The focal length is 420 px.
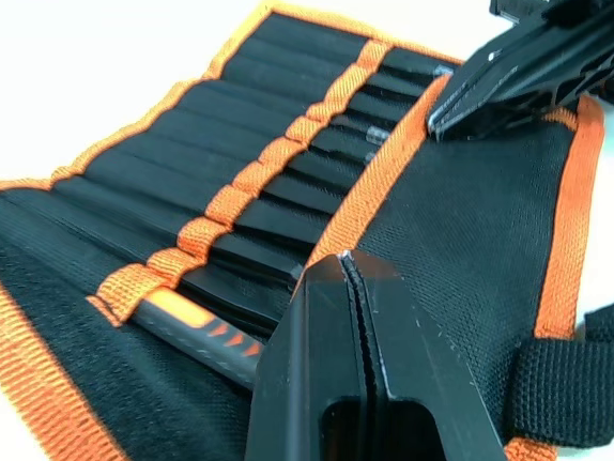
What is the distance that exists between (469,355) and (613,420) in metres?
0.030

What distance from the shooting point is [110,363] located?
0.089 m

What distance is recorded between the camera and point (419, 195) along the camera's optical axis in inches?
5.24

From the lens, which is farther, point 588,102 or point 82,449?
point 588,102

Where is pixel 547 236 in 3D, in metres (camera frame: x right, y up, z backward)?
(0.074, -0.002, -0.130)

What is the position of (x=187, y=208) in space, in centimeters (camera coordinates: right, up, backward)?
(-3.6, 0.7, -12.7)

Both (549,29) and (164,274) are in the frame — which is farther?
(549,29)

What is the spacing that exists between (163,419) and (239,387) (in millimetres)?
17

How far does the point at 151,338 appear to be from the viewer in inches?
3.88

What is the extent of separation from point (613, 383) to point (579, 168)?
0.283 ft

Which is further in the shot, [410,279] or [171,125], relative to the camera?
[171,125]

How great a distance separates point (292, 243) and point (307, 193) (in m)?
0.020

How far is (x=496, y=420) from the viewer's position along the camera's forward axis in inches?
3.77

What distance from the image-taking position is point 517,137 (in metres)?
0.156

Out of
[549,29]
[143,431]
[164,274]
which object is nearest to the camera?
[143,431]

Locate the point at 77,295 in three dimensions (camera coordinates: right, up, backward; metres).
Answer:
(-0.055, -0.016, -0.102)

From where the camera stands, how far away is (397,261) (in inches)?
4.55

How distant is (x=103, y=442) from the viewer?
80 millimetres

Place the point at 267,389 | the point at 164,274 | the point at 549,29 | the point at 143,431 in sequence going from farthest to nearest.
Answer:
the point at 549,29 > the point at 164,274 > the point at 143,431 > the point at 267,389

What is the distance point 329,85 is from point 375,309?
0.129m

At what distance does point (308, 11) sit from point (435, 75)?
2.92 inches

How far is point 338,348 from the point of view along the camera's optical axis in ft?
0.208

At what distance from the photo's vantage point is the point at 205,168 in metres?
0.142
